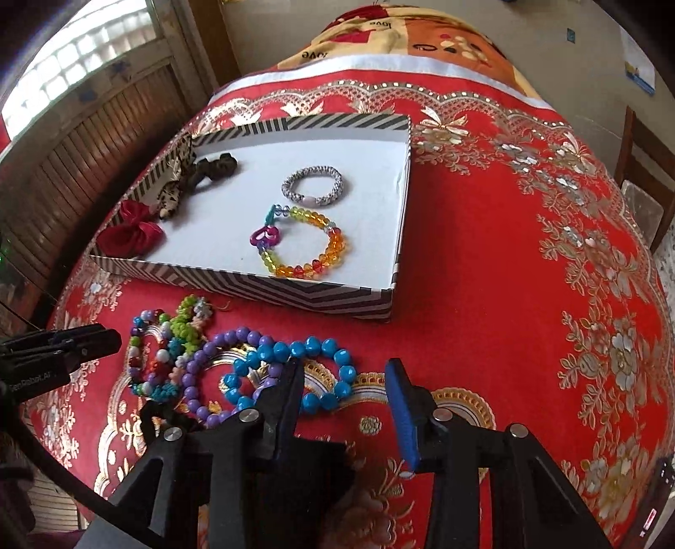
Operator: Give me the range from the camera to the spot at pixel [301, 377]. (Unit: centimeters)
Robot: The camera is 10.9 cm from the spot at pixel [301, 377].
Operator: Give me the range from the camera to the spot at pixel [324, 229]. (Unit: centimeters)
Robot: The camera is 18.9 cm from the spot at pixel [324, 229].
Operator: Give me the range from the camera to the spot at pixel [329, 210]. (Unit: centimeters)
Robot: The camera is 20.4 cm from the spot at pixel [329, 210].
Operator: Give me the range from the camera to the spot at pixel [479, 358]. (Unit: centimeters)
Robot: The camera is 13.5 cm from the spot at pixel [479, 358].
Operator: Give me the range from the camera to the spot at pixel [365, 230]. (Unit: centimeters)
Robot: The camera is 18.9 cm from the spot at pixel [365, 230].
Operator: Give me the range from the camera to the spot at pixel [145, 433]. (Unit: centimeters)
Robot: The camera is 11.7 cm from the spot at pixel [145, 433].
